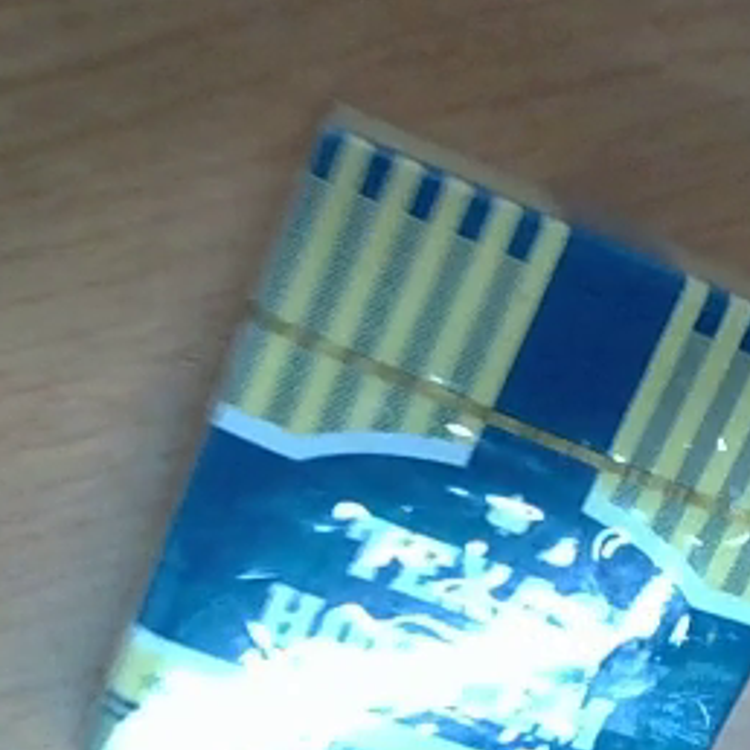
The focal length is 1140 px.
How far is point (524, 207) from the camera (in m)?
0.110
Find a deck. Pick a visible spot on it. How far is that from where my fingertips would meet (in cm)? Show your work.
Where the fingertips would meet: at (487, 678), depth ≈ 9.5 cm
Deck: at (475, 652), depth ≈ 11.9 cm
Forward = object depth - fingertip depth = 11.9 - 9.5 = 2.4 cm
Right of the fingertips ≈ -0.1 cm
Down from the fingertips ≈ 0.6 cm
Distance = √(forward² + right² + down²) = √(2.4² + (-0.1)² + 0.6²) = 2.5 cm
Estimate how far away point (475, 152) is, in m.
0.128
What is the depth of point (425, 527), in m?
0.116
